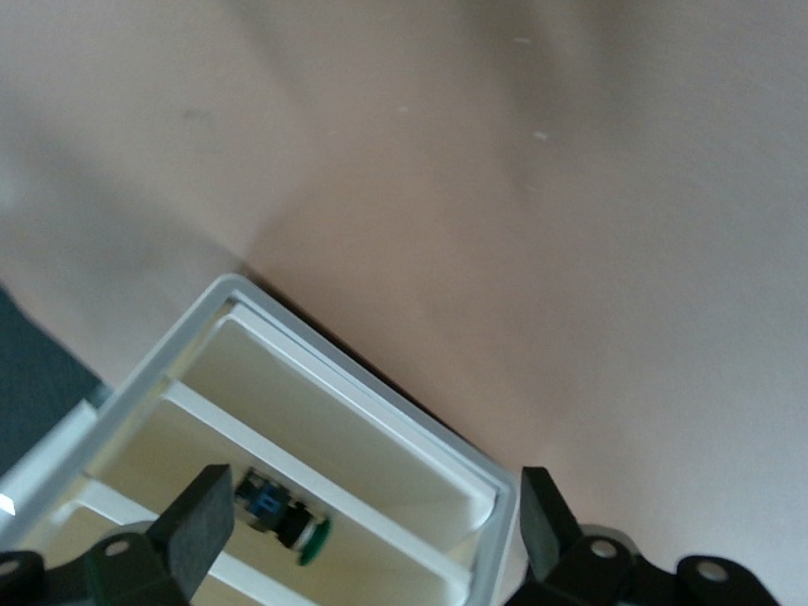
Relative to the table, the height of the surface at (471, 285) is 0.0 cm.
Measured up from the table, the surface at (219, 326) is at 4.1 cm.
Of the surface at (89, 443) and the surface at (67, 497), the surface at (67, 497) is higher.
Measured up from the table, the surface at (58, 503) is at 17.1 cm.
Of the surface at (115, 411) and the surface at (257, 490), the surface at (257, 490) is lower.
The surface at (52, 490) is 16.8 cm above the table.
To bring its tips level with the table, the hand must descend 13.0 cm.
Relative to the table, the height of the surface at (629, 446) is 0.0 cm.
